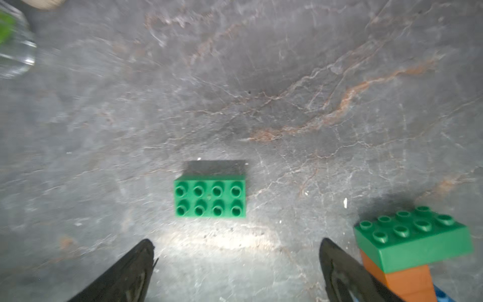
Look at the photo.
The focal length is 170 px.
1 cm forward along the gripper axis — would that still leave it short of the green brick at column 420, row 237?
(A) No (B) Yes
(B) Yes
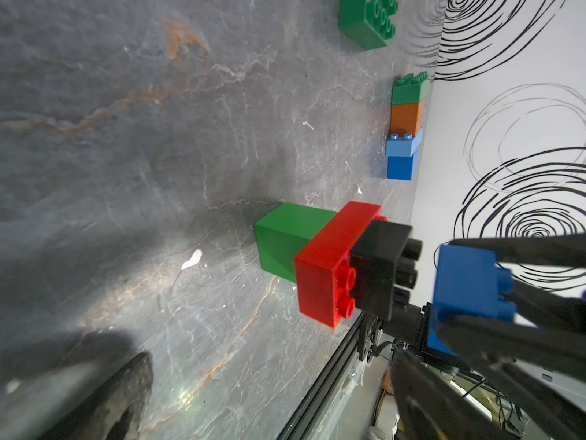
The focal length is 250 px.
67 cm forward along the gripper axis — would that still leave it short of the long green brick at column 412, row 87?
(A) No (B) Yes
(A) No
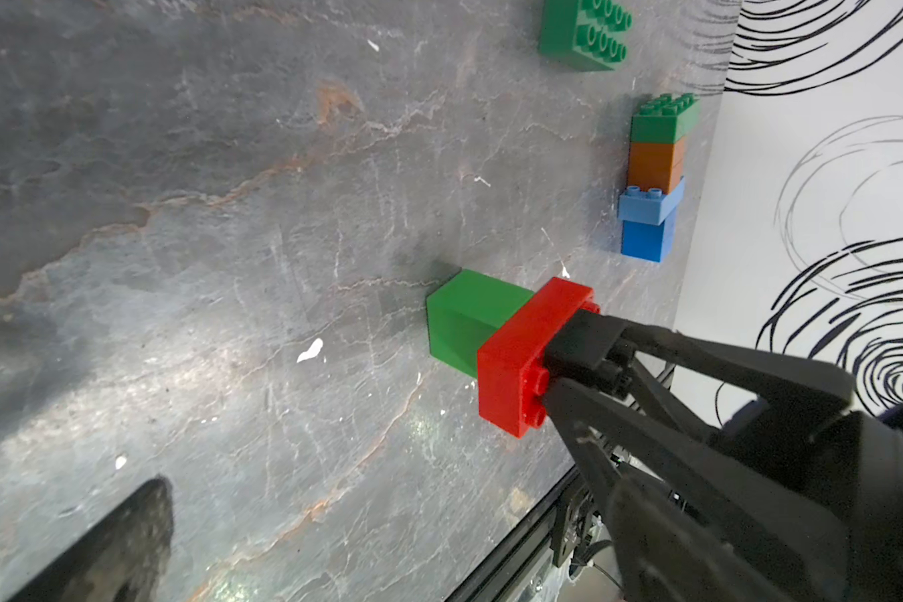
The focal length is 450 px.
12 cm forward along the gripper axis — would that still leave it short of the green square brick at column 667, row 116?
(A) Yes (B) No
(A) Yes
